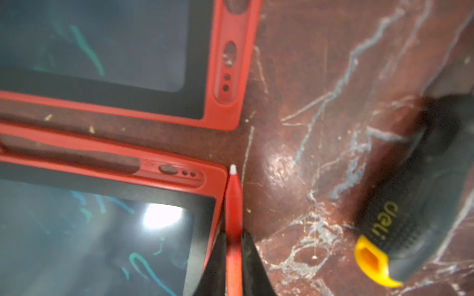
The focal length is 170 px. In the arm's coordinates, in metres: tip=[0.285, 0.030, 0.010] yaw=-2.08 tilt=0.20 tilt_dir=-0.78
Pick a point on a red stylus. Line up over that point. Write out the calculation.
Red stylus: pixel (232, 198)
Spot straight below the gripper: (233, 240)
Gap right in the picture ≈ 0.000 m
Gap up in the picture ≈ 0.027 m
Picture right, in the arm's axes = (cos(yaw), sin(yaw)) = (cos(-2.08), sin(-2.08)) = (-0.487, -0.873)
Picture up, in the arm's axes = (-sin(yaw), cos(yaw)) = (0.873, -0.487)
Move = gap right × picture right + gap up × picture up = 0.000 × (-0.487, -0.873) + 0.027 × (0.873, -0.487) = (0.024, -0.013) m
Target = tip + move = (0.285, 0.030) + (0.024, -0.013) = (0.309, 0.017) m
Length of the move = √(0.024² + (-0.013)²) = 0.027 m
Lined up before the move (within 0.02 m)? 0.027 ≥ 0.02, so no
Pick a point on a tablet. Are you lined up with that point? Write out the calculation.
Tablet: pixel (153, 60)
Spot straight below the gripper: (233, 240)
Gap right in the picture ≈ -0.032 m
Gap up in the picture ≈ 0.086 m
Picture right, in the arm's axes = (cos(yaw), sin(yaw)) = (cos(-2.08), sin(-2.08)) = (-0.487, -0.873)
Picture up, in the arm's axes = (-sin(yaw), cos(yaw)) = (0.873, -0.487)
Move = gap right × picture right + gap up × picture up = -0.032 × (-0.487, -0.873) + 0.086 × (0.873, -0.487) = (0.091, -0.014) m
Target = tip + move = (0.285, 0.030) + (0.091, -0.014) = (0.376, 0.016) m
Length of the move = √(0.091² + (-0.014)²) = 0.092 m
Lined up (within 0.02 m)? 0.092 ≥ 0.02, so no
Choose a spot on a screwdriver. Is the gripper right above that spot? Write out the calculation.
Screwdriver: pixel (407, 222)
Spot straight below the gripper: (233, 240)
Gap right in the picture ≈ 0.074 m
Gap up in the picture ≈ 0.026 m
Picture right, in the arm's axes = (cos(yaw), sin(yaw)) = (cos(-2.08), sin(-2.08)) = (-0.487, -0.873)
Picture up, in the arm's axes = (-sin(yaw), cos(yaw)) = (0.873, -0.487)
Move = gap right × picture right + gap up × picture up = 0.074 × (-0.487, -0.873) + 0.026 × (0.873, -0.487) = (-0.013, -0.077) m
Target = tip + move = (0.285, 0.030) + (-0.013, -0.077) = (0.272, -0.047) m
Length of the move = √((-0.013)² + (-0.077)²) = 0.078 m
Lined up (within 0.02 m)? 0.078 ≥ 0.02, so no
